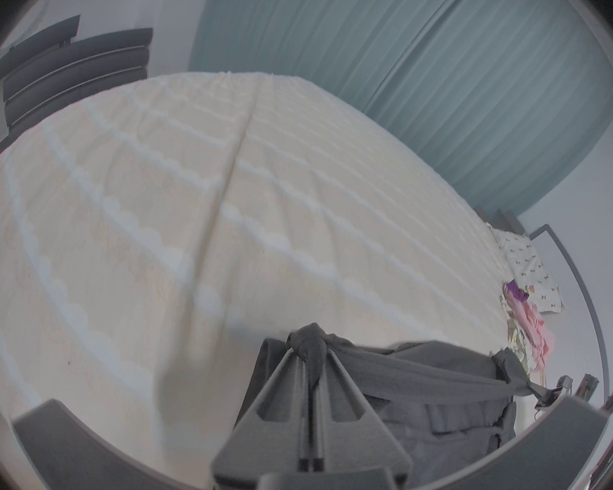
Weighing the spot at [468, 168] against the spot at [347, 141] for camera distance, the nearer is the spot at [347, 141].
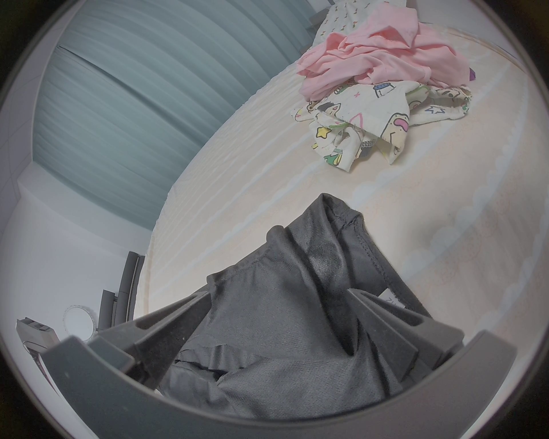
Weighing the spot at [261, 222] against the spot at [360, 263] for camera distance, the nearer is the spot at [360, 263].
